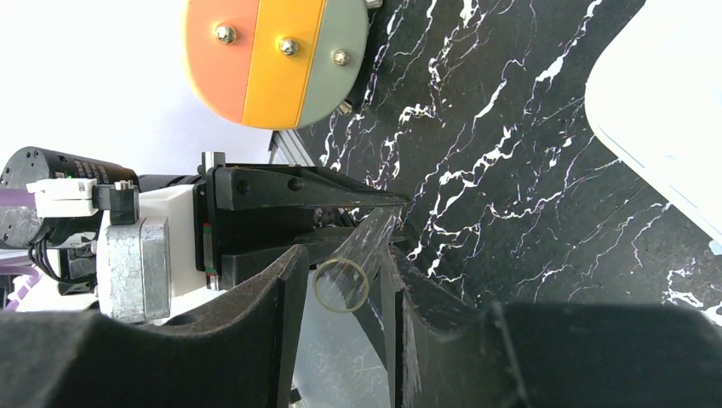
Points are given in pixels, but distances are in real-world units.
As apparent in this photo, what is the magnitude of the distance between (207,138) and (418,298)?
73.2 cm

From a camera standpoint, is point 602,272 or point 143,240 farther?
point 602,272

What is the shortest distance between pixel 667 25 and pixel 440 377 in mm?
180

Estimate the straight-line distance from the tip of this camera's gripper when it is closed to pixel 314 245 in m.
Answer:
0.085

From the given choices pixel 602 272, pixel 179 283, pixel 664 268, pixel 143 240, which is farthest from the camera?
pixel 602 272

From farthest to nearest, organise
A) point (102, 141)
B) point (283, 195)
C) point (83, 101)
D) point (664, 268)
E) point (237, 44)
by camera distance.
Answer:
point (102, 141) > point (83, 101) > point (237, 44) > point (664, 268) > point (283, 195)

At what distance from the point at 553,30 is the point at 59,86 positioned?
0.659 meters

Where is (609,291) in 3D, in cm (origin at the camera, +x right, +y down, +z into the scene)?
(21.5, 7.3, 31.8)

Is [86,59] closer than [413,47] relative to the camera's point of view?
No

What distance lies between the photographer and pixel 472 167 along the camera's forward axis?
0.418m

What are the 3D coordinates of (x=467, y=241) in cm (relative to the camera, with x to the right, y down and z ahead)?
(12.5, 4.0, 43.3)

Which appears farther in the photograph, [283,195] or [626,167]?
[626,167]

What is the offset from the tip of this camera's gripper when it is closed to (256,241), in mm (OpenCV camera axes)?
(-56, 3, 77)

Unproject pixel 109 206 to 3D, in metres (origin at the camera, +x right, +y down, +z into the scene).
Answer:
(-0.106, 0.000, 0.153)

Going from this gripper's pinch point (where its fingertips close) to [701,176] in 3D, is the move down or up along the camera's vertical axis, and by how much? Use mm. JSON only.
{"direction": "up", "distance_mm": 30}

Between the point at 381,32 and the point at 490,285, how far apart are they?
367mm

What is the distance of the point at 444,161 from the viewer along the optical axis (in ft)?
1.472

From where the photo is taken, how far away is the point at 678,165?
154 millimetres

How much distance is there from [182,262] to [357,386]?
55.9 centimetres

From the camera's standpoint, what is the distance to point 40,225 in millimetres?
187

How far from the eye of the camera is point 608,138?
0.578ft

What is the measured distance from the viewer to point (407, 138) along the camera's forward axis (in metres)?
0.494

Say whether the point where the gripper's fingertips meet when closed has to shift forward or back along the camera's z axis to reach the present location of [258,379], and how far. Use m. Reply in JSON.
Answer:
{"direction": "back", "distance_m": 0.072}

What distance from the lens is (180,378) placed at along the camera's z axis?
5.1 cm

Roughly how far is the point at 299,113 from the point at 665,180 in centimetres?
43.3

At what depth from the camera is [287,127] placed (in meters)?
0.519

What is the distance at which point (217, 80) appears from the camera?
43.5cm
